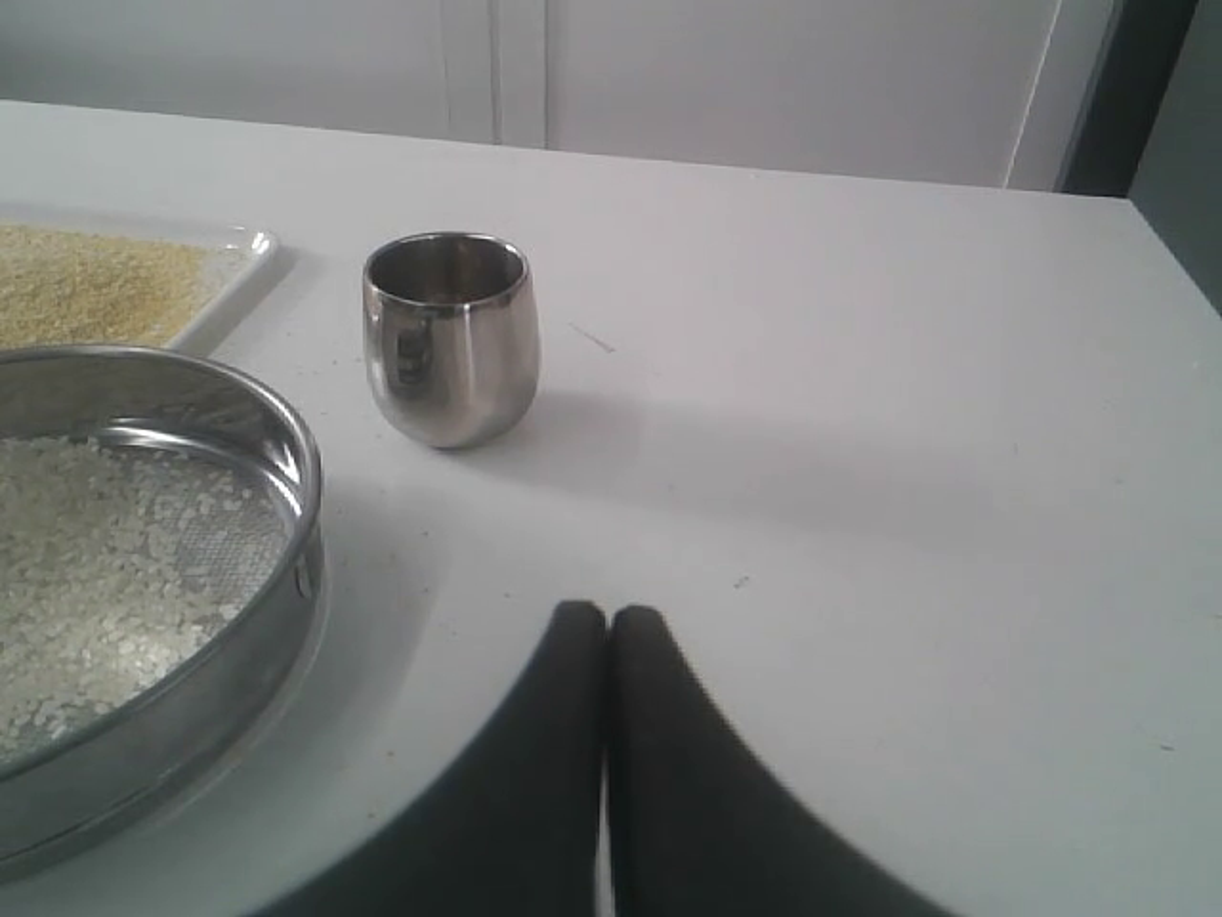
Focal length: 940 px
How broad is the cup in centimetres?
Answer: 7.5 cm.
how far away is the sieve @ (x=251, y=633) from the cup @ (x=453, y=342)
Give it in centimetres.
Answer: 14.3 cm.
